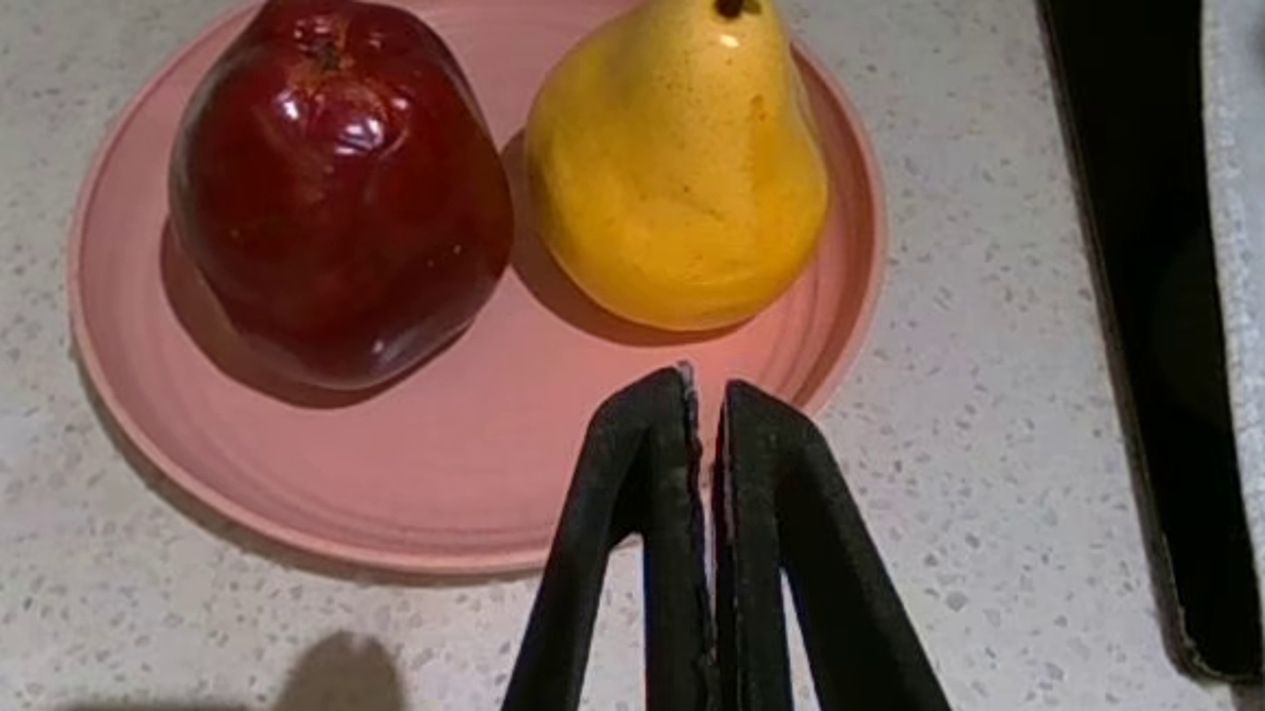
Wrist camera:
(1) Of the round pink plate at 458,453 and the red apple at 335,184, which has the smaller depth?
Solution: red apple
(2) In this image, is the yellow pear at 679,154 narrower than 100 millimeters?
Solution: Yes
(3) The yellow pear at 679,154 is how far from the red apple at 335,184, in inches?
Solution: 3.1
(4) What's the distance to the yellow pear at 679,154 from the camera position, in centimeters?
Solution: 31.4
